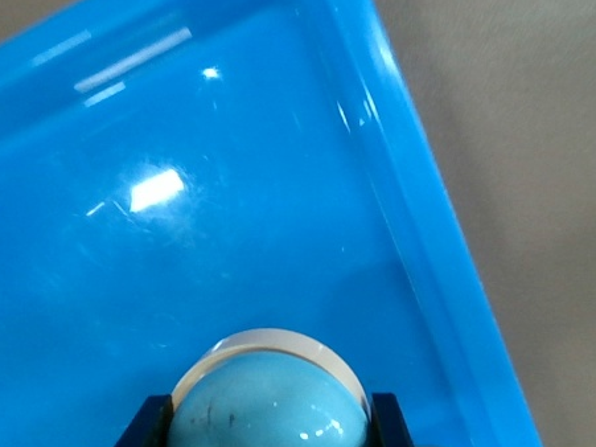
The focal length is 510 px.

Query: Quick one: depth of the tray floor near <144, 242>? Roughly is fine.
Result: Depth: 23 cm.
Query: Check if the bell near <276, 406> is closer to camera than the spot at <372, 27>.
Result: yes
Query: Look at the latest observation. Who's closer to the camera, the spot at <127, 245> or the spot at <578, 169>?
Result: The spot at <578, 169>, it seems.
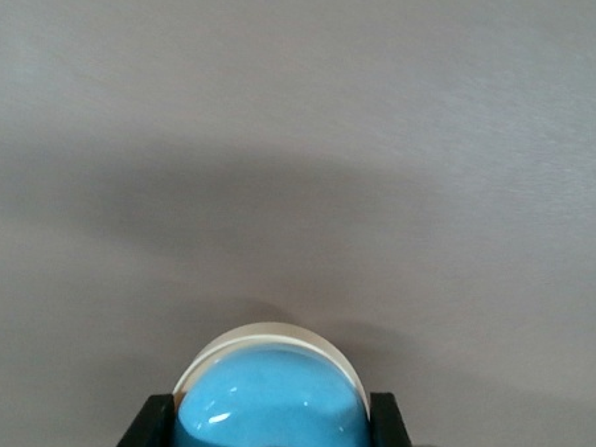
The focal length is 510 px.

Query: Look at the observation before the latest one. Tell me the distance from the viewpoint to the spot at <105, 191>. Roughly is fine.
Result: 23 cm from the camera.
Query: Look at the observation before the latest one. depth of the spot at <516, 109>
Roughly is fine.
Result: The camera is 20 cm from the spot at <516, 109>.
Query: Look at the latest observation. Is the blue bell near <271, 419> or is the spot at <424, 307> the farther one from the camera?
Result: The spot at <424, 307> is more distant.
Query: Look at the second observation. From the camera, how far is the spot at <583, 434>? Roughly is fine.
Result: About 19 cm.
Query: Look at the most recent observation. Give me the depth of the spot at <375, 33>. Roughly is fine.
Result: Its depth is about 18 cm.
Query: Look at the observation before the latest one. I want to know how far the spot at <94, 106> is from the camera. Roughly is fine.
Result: I'd say 22 cm.
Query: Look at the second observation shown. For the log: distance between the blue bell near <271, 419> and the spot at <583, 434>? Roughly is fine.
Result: Roughly 13 cm.
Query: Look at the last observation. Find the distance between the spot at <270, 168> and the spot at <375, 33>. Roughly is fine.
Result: About 6 cm apart.
